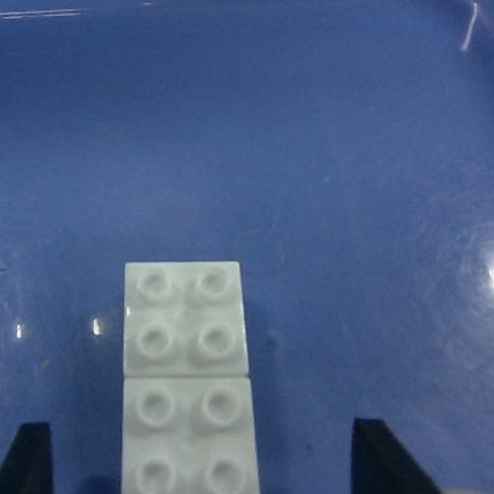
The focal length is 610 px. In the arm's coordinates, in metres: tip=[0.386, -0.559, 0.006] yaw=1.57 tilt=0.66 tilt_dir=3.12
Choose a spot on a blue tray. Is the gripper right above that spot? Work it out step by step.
Blue tray: at (320, 98)
Where the gripper would land: (201, 449)
Gap right in the picture ≈ 0.050 m
Gap up in the picture ≈ 0.122 m
Picture right, in the arm's axes = (cos(yaw), sin(yaw)) = (cos(1.57), sin(1.57)) = (0.001, 1.000)
Picture up, in the arm's axes = (-sin(yaw), cos(yaw)) = (-1.000, 0.001)
Move = gap right * picture right + gap up * picture up = 0.050 * (0.001, 1.000) + 0.122 * (-1.000, 0.001) = (-0.122, 0.050) m
Goal = tip + move = (0.386, -0.559) + (-0.122, 0.050) = (0.264, -0.509) m
Length of the move = sqrt((-0.122)^2 + 0.050^2) = 0.132 m
Lined up (within 0.02 m)? 0.132 >= 0.02, so no
